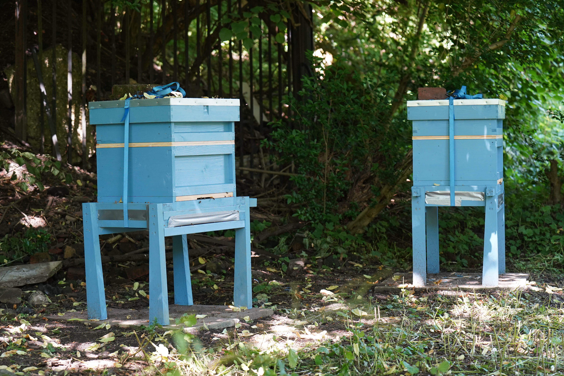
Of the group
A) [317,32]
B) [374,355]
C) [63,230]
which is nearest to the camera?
[374,355]

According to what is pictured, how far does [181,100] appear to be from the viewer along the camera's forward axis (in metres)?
4.15

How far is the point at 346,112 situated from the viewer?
22.3 ft

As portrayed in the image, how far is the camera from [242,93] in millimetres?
9175

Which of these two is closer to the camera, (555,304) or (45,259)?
(555,304)

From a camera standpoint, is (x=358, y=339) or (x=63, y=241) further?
(x=63, y=241)

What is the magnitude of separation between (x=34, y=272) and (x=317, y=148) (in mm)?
2909

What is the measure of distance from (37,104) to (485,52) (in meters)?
4.72

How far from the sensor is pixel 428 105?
5.00 meters

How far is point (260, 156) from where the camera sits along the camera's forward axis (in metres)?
8.21

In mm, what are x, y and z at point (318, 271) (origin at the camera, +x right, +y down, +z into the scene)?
(334, 760, 6055)

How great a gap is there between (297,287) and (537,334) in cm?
215

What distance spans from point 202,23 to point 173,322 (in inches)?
268

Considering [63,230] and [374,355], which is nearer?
[374,355]

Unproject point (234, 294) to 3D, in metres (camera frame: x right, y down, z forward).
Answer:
(-0.34, 0.76, 4.74)

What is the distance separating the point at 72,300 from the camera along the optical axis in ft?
16.5

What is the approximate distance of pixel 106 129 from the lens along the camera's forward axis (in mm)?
4423

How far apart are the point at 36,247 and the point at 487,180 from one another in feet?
12.6

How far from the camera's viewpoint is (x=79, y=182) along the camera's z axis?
701 centimetres

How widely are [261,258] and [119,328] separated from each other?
2.27 metres

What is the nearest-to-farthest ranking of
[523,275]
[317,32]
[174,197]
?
[174,197] < [523,275] < [317,32]

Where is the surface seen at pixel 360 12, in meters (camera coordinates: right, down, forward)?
(0.97, -2.17, 8.26)

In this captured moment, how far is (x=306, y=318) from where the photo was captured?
4449 millimetres
